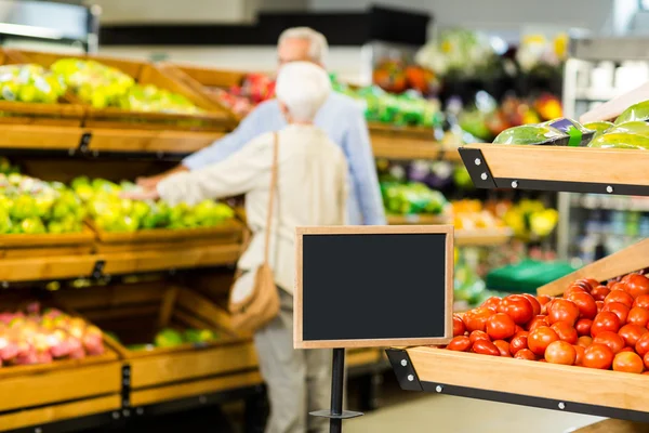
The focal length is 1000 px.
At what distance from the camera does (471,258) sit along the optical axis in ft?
24.9

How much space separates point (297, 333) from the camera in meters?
2.28

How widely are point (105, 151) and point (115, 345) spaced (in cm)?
89

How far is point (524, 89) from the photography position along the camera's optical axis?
31.4 feet

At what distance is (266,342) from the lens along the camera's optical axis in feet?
14.5

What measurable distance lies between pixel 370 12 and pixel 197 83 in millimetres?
3765

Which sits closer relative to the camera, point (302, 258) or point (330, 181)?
point (302, 258)

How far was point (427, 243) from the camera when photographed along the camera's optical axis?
92.5 inches

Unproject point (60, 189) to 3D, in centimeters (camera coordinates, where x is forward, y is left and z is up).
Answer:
(443, 118, 12)

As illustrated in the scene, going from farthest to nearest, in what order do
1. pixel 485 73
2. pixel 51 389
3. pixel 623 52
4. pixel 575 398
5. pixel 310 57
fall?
pixel 485 73
pixel 623 52
pixel 310 57
pixel 51 389
pixel 575 398

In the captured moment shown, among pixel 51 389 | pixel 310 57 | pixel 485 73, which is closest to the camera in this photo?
pixel 51 389

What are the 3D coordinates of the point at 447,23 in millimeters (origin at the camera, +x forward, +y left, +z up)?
(10508, -1295, 2037)

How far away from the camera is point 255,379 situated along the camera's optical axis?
195 inches

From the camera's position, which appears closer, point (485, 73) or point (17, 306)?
point (17, 306)

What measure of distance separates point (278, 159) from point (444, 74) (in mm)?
5633

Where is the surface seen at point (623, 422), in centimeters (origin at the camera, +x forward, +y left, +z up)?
(288, -86, -59)

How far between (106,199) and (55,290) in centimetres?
70

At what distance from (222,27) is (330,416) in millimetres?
7784

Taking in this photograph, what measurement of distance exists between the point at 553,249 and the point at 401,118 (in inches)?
139

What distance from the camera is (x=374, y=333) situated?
2.32 metres

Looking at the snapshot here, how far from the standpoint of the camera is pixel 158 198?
4.52 meters

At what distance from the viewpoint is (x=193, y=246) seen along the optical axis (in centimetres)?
476
